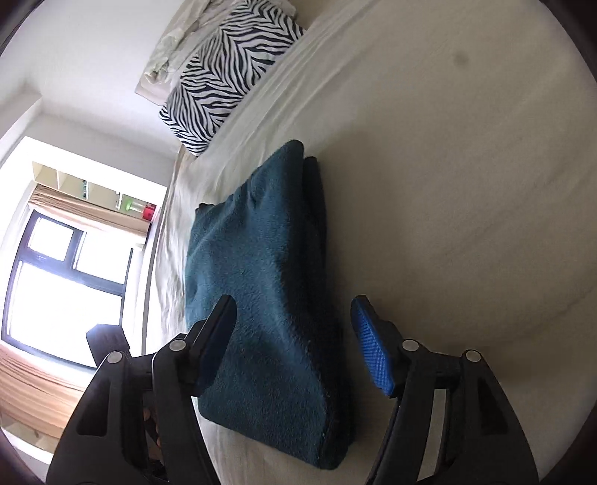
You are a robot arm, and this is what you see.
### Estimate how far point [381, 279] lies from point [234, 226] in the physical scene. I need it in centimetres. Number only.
14.3

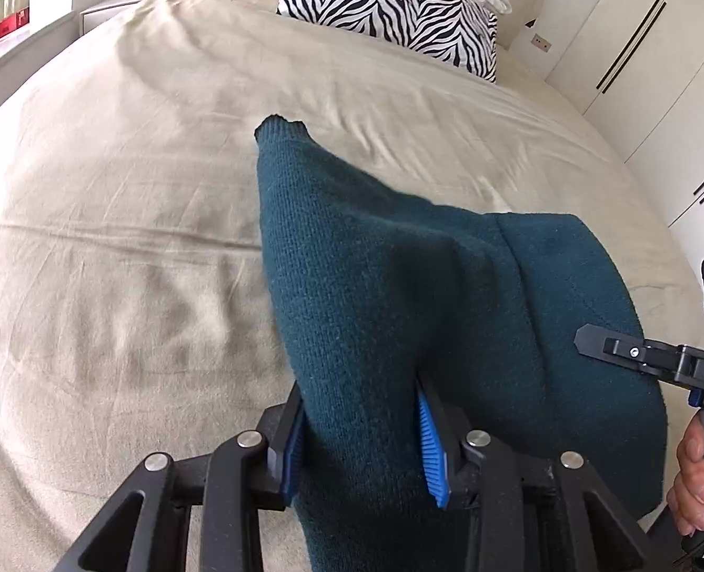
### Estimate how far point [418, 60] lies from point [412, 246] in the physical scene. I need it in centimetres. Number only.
61.3

